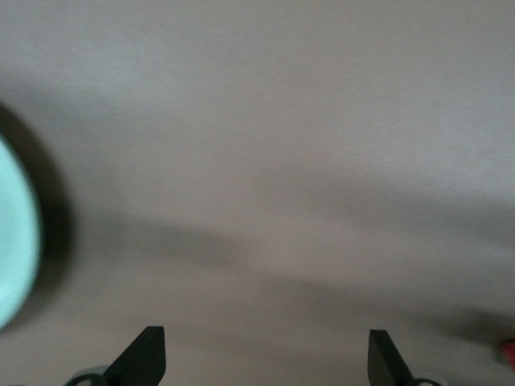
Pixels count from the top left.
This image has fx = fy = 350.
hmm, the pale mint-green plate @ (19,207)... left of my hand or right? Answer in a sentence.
To bring the tool in line with the pale mint-green plate, nudge it left.

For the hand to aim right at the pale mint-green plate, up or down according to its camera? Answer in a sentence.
In the camera picture, the jaws need to travel toward the pale mint-green plate by going up.

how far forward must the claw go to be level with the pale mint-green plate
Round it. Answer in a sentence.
Along the gripper's pointing direction, the pale mint-green plate lies ahead of the fingertips by 7 centimeters.

